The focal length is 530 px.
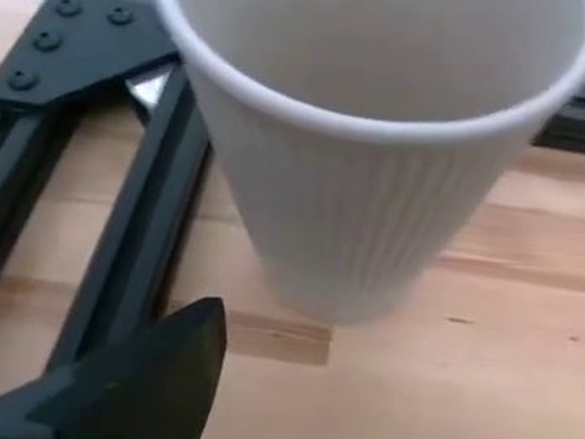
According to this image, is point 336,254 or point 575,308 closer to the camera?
point 336,254

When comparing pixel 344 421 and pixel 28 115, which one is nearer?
pixel 344 421

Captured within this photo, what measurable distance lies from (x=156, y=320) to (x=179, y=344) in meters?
0.090

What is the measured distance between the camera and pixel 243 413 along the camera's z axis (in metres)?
0.161

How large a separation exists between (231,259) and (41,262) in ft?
0.204

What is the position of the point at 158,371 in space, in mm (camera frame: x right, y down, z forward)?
(-20, 23, 82)

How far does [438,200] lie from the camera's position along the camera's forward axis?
95 millimetres

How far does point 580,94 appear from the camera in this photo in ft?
0.693

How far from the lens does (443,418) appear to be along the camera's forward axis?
159mm

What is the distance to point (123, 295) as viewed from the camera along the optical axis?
16.2 cm

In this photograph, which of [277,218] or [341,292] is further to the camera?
[341,292]

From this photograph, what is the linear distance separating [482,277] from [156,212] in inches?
4.50

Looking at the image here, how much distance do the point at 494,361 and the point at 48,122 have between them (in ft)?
0.576

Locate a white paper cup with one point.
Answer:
[366,113]

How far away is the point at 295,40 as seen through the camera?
0.140m

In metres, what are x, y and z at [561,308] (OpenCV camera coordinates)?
(0.096, 0.032, 0.178)

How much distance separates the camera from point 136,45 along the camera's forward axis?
0.214 m

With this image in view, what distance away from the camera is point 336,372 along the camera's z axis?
0.548 ft
